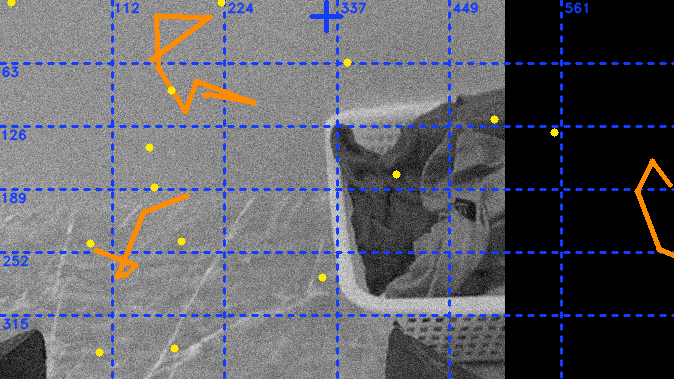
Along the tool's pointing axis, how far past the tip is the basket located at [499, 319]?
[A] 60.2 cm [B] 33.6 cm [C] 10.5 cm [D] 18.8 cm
D
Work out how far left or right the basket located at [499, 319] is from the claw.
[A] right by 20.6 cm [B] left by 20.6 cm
A
